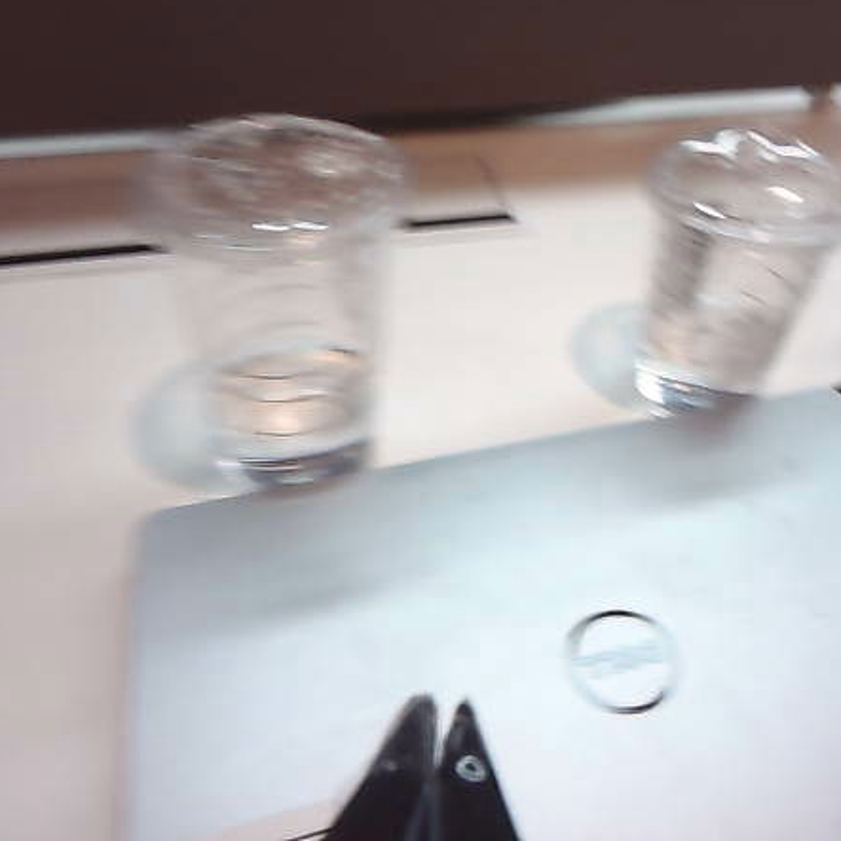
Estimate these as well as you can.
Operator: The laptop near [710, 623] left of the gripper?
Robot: No.
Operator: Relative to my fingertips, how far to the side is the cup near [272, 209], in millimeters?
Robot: Close to 78 millimeters to the left.
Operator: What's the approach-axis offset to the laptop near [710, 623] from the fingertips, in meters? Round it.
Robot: 0.18 meters along the approach axis.
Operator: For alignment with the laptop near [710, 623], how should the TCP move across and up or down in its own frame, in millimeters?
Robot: You'd move 76 millimeters to the right and 154 millimeters down.
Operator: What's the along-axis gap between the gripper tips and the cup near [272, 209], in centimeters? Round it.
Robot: That'd be 22 centimeters.
